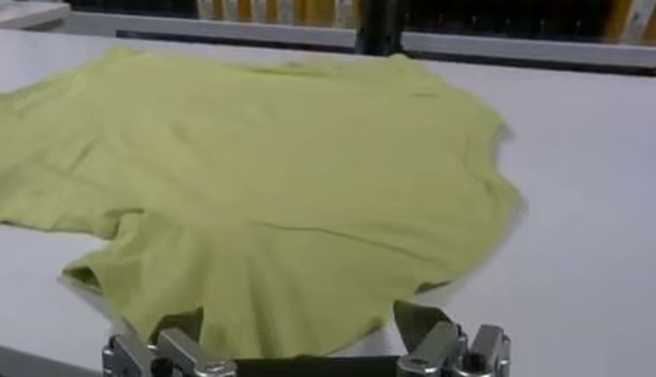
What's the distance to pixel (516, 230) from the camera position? 0.332 metres
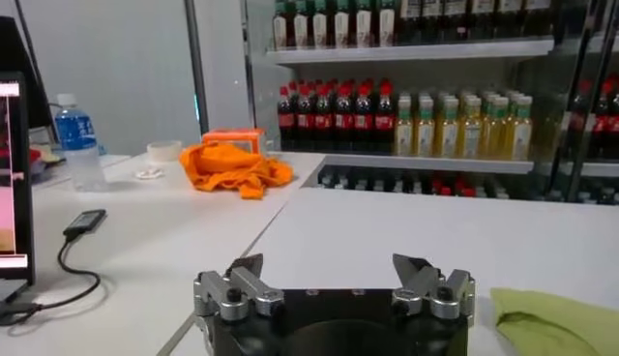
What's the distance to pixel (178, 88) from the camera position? 1.808 metres
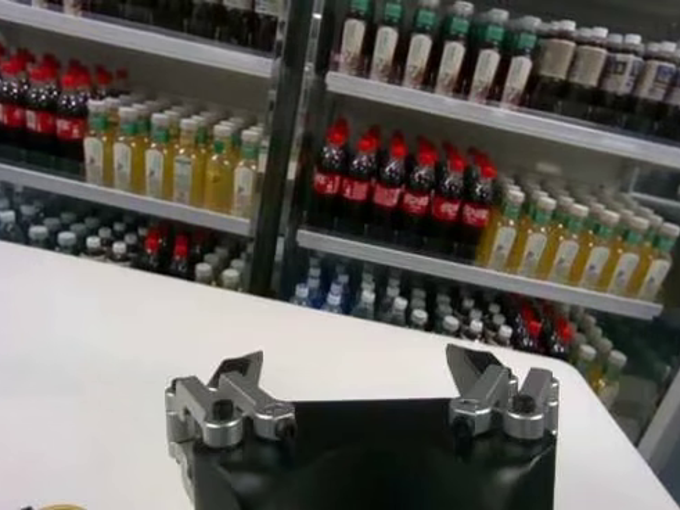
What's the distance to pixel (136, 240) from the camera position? 1.199 metres
